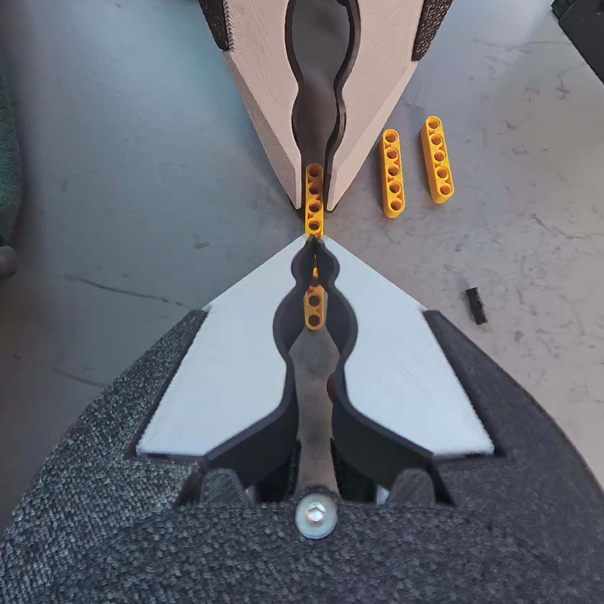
Could you figure out which of pixel (259, 324) and pixel (90, 198) is farther away?
A) pixel (259, 324)
B) pixel (90, 198)

B

Give the 3D distance separating the beam seen at (314, 189) and pixel (176, 424).
A) 0.118 meters
B) 0.256 meters
C) 0.054 meters

A

What distance is the beam seen at (314, 189) from the camera at?
A) 0.160 meters
B) 0.090 meters
C) 0.029 meters
D) 0.051 meters

A

0.068 meters: is pixel (563, 196) farther than that from the camera?
A) Yes
B) No

A

Quick one: pixel (176, 424) nearer the lens than pixel (559, 368)?
A) Yes
B) No

A

What's the range from the camera to pixel (483, 2)?
A) 0.104 meters
B) 0.179 meters

B

From the camera, how far is pixel (515, 62)?
A) 0.176 meters
B) 0.093 meters

A

Pixel (90, 198) is how far from pixel (515, 62)?
A) 0.152 meters
B) 0.301 meters
C) 0.214 meters

C

